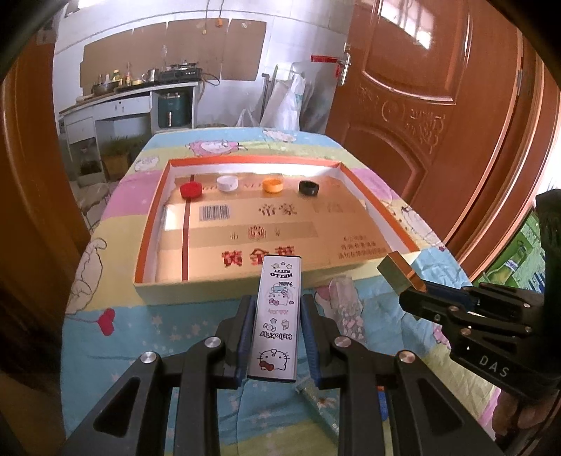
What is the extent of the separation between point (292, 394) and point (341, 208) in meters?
0.245

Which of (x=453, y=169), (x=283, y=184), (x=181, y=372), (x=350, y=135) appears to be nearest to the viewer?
(x=181, y=372)

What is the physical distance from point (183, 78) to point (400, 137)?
54.43 inches

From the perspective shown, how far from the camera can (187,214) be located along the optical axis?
0.238 meters

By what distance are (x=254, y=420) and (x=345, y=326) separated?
0.335 ft

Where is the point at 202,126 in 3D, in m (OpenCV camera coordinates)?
(-0.695, -1.081, 1.659)

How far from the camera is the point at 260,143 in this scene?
0.461 meters

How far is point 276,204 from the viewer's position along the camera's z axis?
0.909 feet

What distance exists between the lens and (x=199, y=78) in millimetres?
1080

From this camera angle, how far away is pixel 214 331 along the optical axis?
0.513 ft

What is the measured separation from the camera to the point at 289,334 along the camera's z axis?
0.355 ft

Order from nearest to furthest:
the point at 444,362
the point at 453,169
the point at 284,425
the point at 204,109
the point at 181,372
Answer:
the point at 181,372 < the point at 284,425 < the point at 444,362 < the point at 453,169 < the point at 204,109

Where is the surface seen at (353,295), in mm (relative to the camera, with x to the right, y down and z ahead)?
(68, 45, 183)

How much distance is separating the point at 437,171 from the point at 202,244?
670 mm

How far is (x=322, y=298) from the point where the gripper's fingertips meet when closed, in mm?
78

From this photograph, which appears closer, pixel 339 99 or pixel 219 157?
pixel 219 157

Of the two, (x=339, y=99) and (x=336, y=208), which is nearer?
(x=336, y=208)

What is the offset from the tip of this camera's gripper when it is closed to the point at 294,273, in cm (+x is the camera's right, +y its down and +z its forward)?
(1.0, -1.8, 0.1)

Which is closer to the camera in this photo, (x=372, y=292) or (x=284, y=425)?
(x=284, y=425)

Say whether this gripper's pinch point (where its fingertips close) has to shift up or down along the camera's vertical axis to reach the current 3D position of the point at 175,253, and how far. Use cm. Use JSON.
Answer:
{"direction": "up", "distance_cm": 2.6}

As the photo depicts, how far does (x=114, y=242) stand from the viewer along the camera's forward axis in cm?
19.2

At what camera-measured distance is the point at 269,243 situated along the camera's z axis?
0.230 meters

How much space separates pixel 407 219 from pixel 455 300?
9.96 inches

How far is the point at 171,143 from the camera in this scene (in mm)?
419

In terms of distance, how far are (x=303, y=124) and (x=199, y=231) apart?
163.7cm

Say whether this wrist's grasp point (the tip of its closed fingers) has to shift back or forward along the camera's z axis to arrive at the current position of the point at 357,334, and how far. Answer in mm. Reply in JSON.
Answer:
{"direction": "forward", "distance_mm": 25}

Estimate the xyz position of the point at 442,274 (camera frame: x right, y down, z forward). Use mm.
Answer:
(241, 42, 249)
